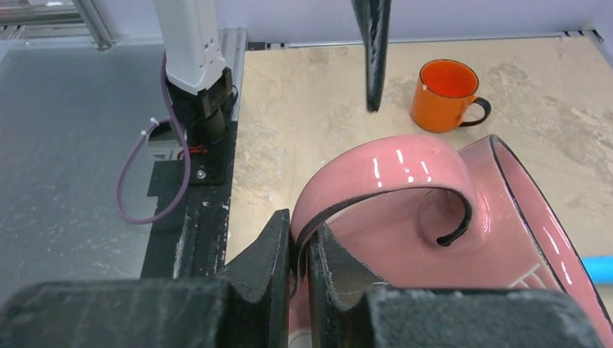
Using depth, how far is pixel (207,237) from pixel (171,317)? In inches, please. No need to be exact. I get 20 inches.
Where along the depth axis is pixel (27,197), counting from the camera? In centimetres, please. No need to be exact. 55 centimetres from the camera.
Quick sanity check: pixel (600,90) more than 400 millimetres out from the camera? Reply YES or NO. YES
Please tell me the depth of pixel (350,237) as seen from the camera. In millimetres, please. The camera is 139 millimetres from pixel (350,237).
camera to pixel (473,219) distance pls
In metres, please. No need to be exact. 0.11 metres from the camera.
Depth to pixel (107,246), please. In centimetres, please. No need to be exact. Looks like 50 centimetres.
